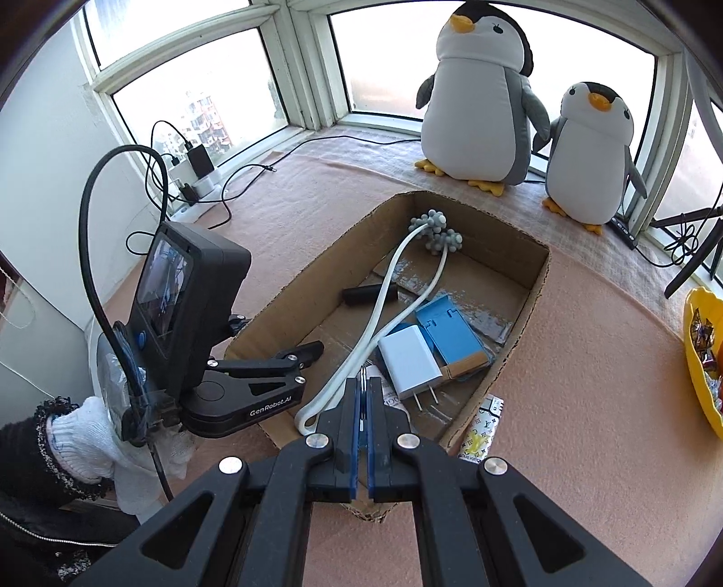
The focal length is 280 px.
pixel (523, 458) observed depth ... 17.7 centimeters
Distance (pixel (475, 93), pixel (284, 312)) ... 35.8 centimeters
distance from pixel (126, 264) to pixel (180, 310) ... 47.6 centimeters
